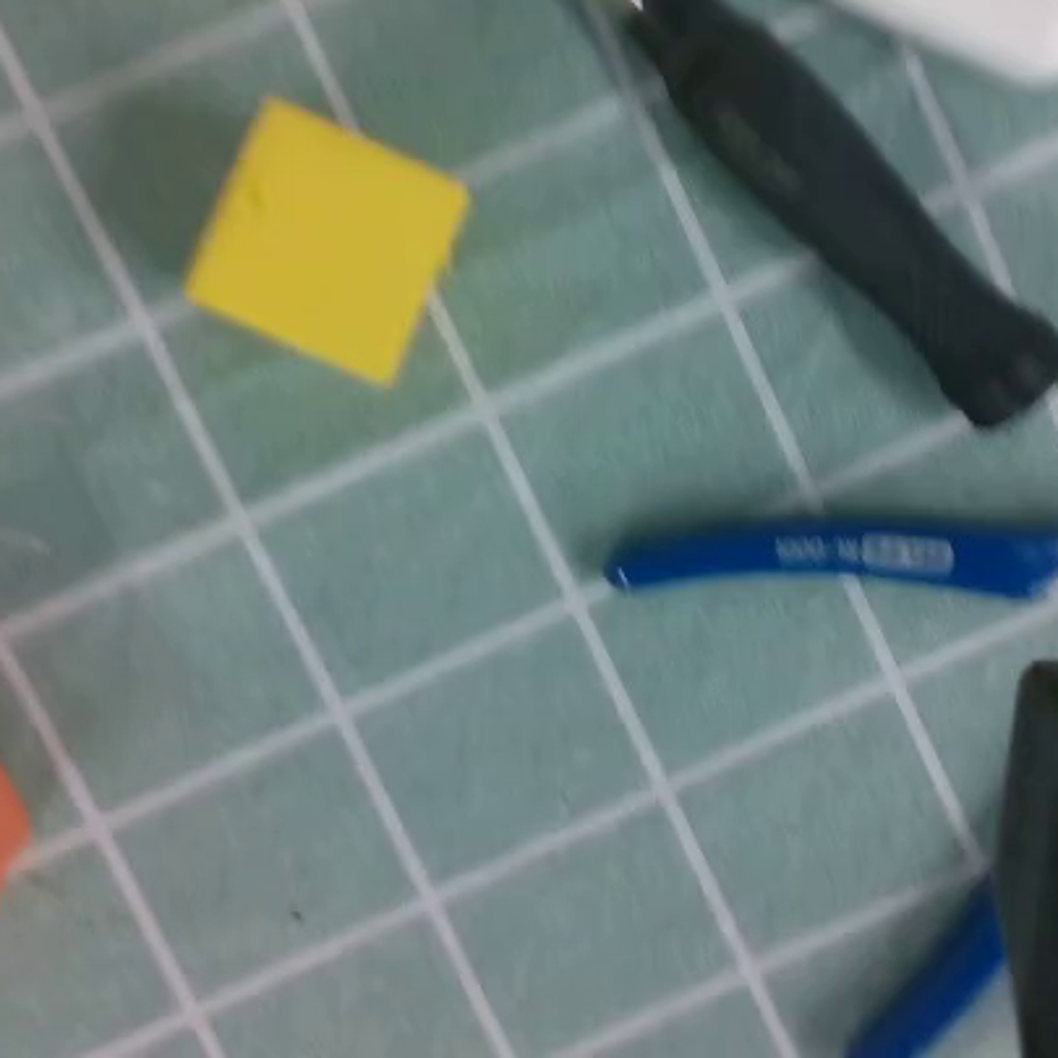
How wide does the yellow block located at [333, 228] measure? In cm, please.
Roughly 3.4 centimetres.
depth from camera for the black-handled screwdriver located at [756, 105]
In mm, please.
265 millimetres.
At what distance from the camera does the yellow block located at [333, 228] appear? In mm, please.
About 244 millimetres.
